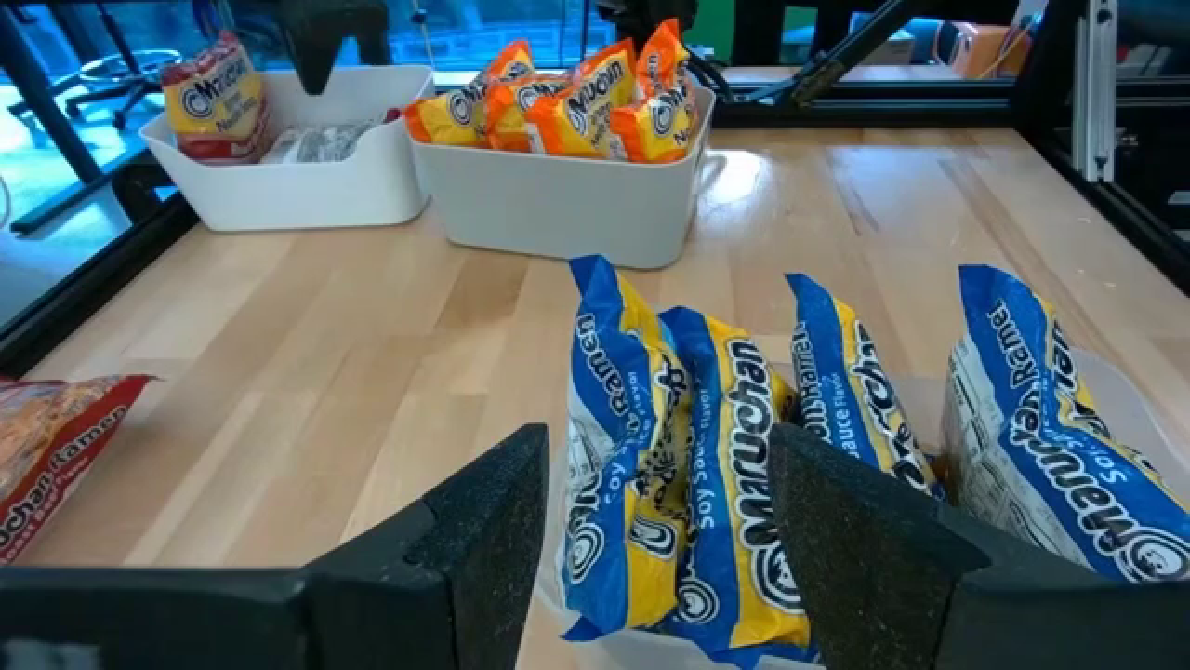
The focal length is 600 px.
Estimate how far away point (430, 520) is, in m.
0.07
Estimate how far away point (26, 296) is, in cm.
190.8
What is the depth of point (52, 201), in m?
2.33
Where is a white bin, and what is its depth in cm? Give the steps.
Position in the image: (547, 205)
Opposite edges: (443, 222), (698, 172)
Apparent size = sqrt((698 - 443)**2 + (222 - 172)**2) = 260 px
Actual size ~ 18.3 cm
Depth = focal length * actual size / apparent size = 600 * 18.3 / 260 = 42.2 cm
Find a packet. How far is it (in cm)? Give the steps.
Position in the image: (848, 406)
Opposite edges: (797, 419), (886, 376)
Apparent size = sqrt((886 - 797)**2 + (419 - 376)**2) = 99 px
Actual size ~ 3.1 cm
Depth = focal length * actual size / apparent size = 600 * 3.1 / 99 = 18.8 cm
